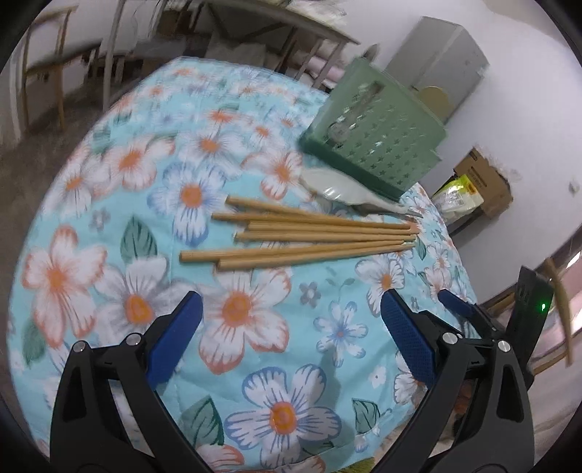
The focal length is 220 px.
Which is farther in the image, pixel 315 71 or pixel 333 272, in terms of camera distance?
pixel 315 71

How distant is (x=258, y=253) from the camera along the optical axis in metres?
0.15

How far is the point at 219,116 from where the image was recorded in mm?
226

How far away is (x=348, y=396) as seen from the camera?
0.11 metres

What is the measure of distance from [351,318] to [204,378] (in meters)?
0.11

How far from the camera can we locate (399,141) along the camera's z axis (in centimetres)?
24.0

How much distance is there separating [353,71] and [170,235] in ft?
0.79

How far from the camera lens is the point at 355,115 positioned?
22.6cm

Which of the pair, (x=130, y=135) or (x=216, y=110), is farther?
(x=216, y=110)

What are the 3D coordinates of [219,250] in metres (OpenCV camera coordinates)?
(-0.046, 0.012, 0.135)

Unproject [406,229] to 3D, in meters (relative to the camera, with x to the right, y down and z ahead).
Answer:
(0.149, -0.003, 0.266)

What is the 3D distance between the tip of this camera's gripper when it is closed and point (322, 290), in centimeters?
3.6

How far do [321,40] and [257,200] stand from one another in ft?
4.95

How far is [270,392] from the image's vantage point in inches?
4.03

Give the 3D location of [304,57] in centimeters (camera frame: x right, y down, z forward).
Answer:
(9.3, -137.7, 138.0)

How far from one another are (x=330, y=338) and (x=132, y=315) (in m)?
0.12

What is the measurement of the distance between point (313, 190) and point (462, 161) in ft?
6.03

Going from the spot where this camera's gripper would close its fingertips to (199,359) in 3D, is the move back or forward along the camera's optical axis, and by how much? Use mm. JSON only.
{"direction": "back", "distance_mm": 33}

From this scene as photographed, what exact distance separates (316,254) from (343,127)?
0.16m

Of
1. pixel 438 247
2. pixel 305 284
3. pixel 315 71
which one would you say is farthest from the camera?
pixel 315 71

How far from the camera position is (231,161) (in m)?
0.18

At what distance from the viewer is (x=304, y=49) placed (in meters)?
1.38

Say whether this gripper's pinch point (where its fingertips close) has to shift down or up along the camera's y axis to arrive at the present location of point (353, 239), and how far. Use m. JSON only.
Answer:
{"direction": "up", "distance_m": 0.028}

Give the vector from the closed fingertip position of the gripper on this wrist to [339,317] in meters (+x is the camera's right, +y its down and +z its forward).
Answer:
(0.034, 0.028, 0.021)

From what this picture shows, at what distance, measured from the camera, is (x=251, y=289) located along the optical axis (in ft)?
0.45

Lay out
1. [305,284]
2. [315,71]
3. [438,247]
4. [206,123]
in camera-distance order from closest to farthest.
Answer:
[305,284] → [206,123] → [438,247] → [315,71]

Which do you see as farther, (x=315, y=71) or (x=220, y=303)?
(x=315, y=71)
